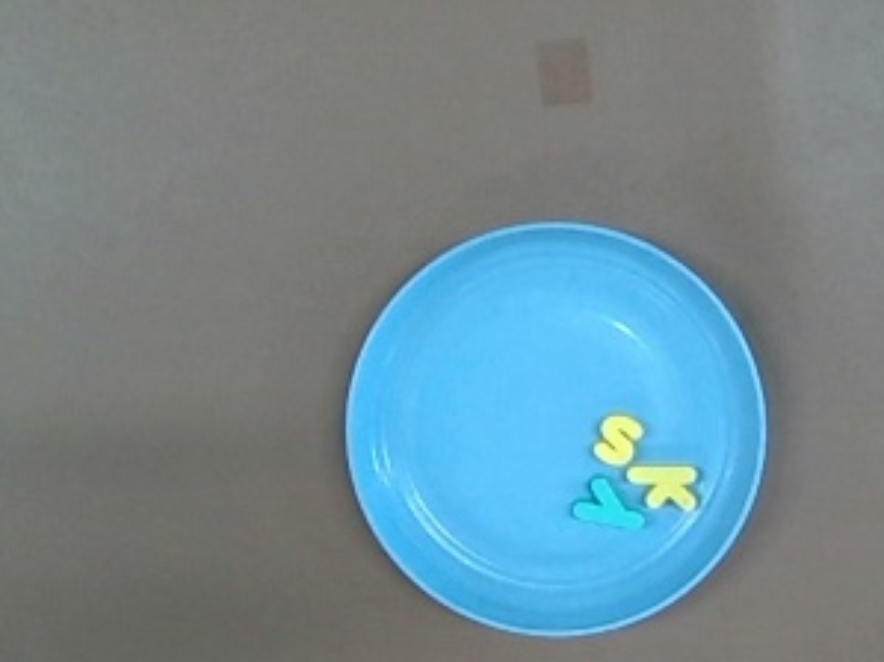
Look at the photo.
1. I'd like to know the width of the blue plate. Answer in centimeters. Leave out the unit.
19.9
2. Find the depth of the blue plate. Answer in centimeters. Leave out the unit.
55.6
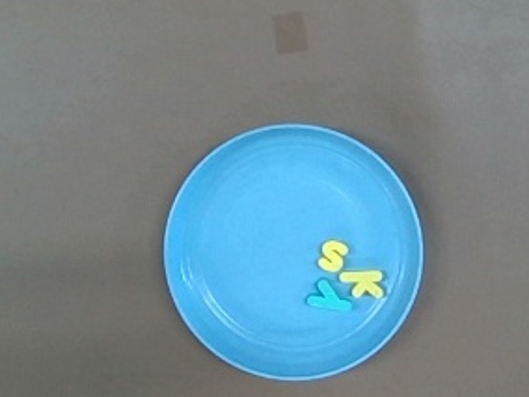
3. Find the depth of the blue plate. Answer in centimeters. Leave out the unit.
57.0
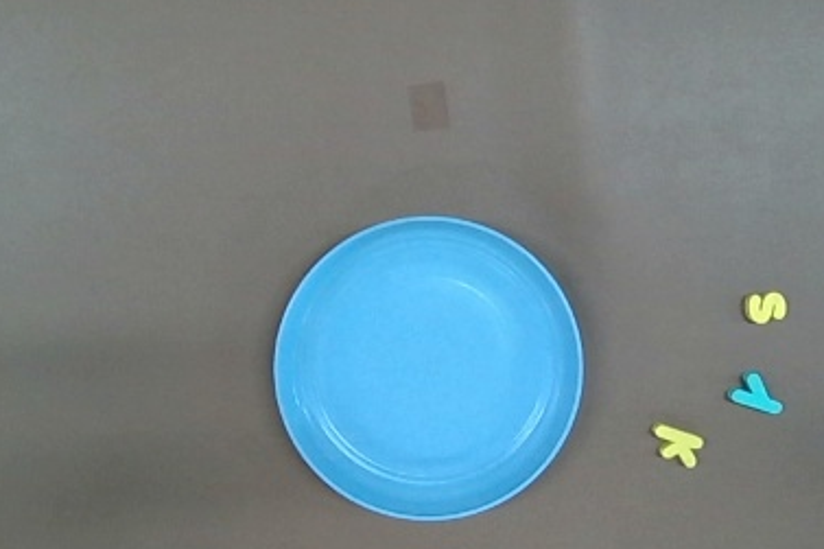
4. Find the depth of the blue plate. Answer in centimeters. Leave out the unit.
55.9
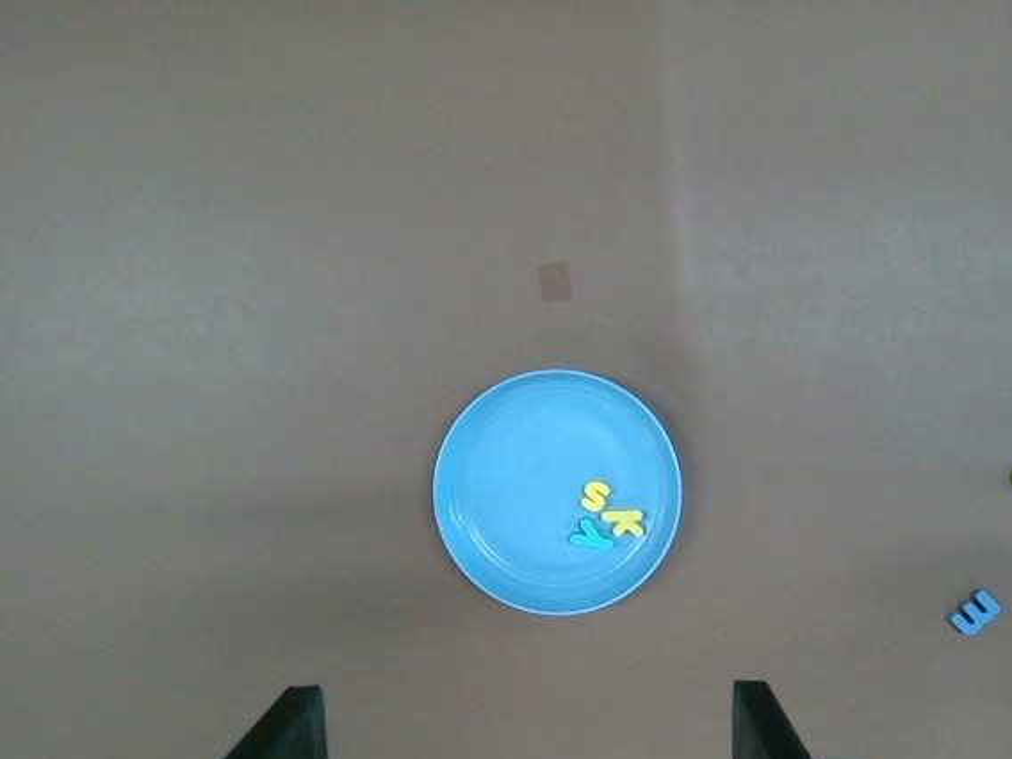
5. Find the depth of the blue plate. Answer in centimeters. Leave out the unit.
56.6
